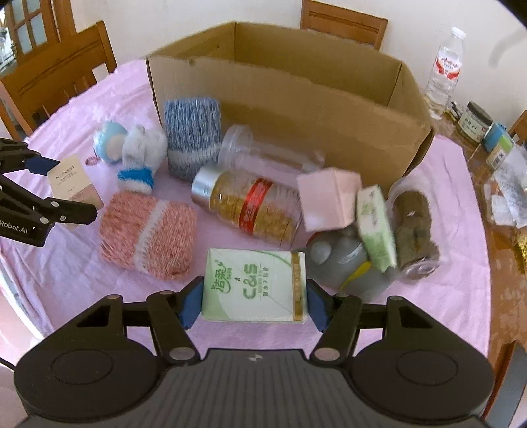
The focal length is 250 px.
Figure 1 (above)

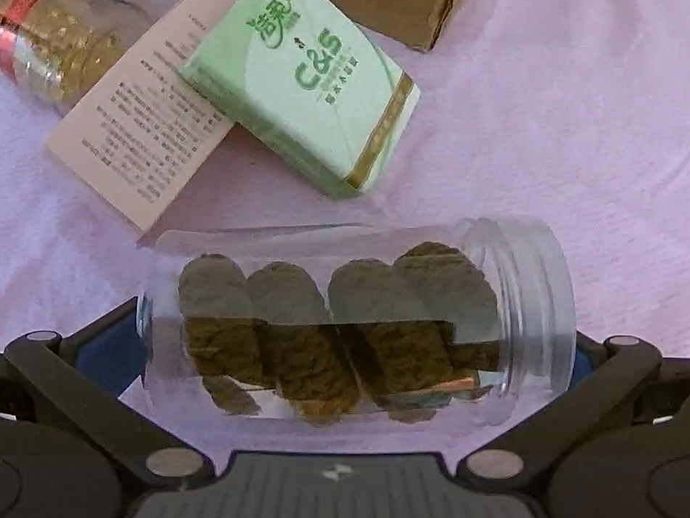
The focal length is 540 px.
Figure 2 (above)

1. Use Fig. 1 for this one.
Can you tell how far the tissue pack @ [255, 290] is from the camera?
Its depth is about 0.117 m.
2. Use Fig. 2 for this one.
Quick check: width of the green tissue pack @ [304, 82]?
My estimate is 0.061 m.
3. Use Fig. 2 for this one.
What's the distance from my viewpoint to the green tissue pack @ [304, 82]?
It's 0.145 m away.
